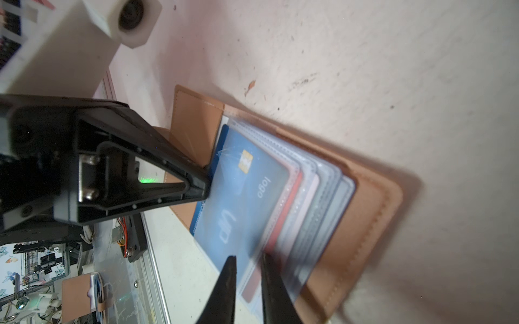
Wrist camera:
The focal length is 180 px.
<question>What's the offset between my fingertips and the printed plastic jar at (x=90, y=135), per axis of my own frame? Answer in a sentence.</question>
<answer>No printed plastic jar in view, so I can't say.</answer>
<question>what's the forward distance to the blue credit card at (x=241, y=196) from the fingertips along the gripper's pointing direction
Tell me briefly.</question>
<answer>Still 0.9 inches.</answer>
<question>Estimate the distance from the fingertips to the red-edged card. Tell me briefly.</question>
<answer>Around 0.9 inches, I'd say.</answer>
